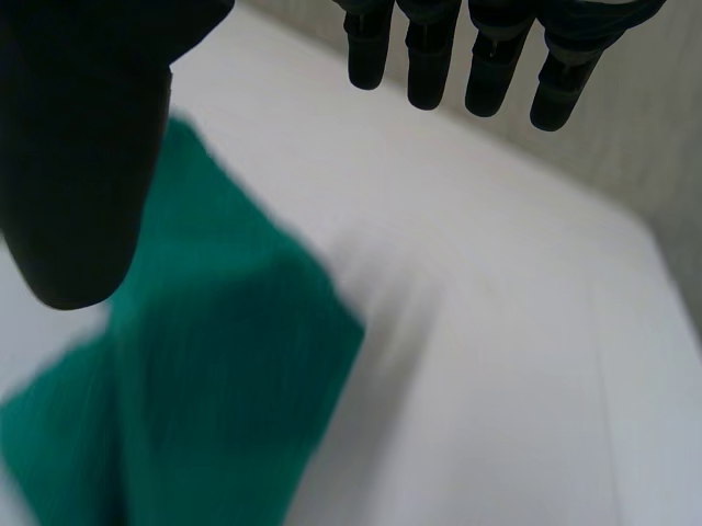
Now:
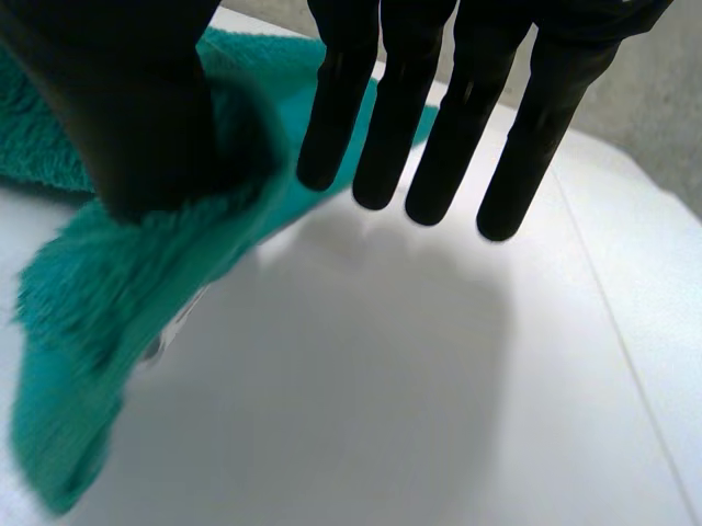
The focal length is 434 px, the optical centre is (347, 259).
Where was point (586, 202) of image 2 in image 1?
[605, 297]
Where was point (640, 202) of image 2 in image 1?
[645, 297]
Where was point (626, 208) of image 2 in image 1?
[634, 304]
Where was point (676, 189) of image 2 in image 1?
[685, 269]
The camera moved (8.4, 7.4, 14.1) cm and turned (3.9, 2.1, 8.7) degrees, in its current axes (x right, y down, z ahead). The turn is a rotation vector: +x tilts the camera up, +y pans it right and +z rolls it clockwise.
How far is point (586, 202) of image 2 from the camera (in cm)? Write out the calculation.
Match in image 1: (605, 297)
Lens distortion: small
Without the rotation = (605, 297) rotated by (-3.9, -2.1, -8.7) degrees = (590, 288)
Disparity in y = 288 - 202 = 86 px
Pixels from centre = 288 - 259 = 29 px
Depth = (focal length * move down - pixels from centre * move ahead) / disparity = (434 * 7.4 - 29 * 14.1) / 86 = (3211.6 - 408.9) / 86 = 2802.7 / 86 = 32.6 cm
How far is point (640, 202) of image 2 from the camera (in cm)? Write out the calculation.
Match in image 1: (645, 297)
Lens distortion: small
Without the rotation = (645, 297) rotated by (-3.9, -2.1, -8.7) degrees = (628, 282)
Disparity in y = 282 - 202 = 80 px
Pixels from centre = 282 - 259 = 23 px
Depth = (focal length * move down - pixels from centre * move ahead) / disparity = (434 * 7.4 - 23 * 14.1) / 80 = (3211.6 - 324.3) / 80 = 2887.3 / 80 = 36.1 cm
